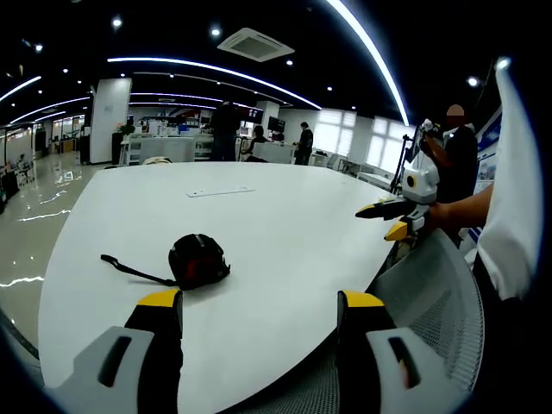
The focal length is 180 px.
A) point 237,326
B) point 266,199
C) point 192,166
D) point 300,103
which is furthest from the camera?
point 300,103

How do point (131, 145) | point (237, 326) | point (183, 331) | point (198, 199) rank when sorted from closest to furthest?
point (183, 331) → point (237, 326) → point (198, 199) → point (131, 145)

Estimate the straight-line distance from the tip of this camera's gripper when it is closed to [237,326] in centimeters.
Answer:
15.3

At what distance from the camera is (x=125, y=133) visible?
92.79 inches

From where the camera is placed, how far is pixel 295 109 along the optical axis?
653.7cm

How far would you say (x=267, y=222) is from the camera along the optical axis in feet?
1.74

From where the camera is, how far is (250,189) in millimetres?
786

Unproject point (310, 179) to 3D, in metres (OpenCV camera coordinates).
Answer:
(0.291, -0.212, 1.242)

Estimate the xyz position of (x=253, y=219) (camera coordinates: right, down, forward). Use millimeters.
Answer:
(-45, 27, 528)

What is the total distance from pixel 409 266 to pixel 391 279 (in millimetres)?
49

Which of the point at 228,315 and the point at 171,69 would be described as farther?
the point at 171,69

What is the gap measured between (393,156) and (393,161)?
0.17 meters

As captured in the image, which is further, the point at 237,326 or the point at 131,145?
the point at 131,145

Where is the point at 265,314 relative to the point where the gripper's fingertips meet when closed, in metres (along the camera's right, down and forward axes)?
(-0.009, 0.100, 0.129)

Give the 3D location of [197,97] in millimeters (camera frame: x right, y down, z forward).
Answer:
(-2609, -4150, 5431)

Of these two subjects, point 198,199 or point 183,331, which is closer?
point 183,331

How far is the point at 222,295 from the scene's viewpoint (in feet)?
0.86

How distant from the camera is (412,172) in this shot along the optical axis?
266 millimetres

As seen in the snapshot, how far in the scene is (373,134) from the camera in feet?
16.37

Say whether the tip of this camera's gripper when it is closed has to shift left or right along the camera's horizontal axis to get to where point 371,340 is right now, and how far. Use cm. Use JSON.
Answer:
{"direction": "right", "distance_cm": 4.2}

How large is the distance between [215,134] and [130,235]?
2998mm

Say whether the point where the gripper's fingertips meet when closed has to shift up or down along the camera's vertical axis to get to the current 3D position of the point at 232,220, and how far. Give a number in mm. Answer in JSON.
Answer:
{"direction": "up", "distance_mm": 30}

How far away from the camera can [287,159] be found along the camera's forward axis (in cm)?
256.2

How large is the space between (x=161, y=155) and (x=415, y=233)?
1455 mm

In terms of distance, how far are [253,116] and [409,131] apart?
4.79 meters

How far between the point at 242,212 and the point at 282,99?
6984mm

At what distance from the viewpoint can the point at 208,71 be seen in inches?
154.12
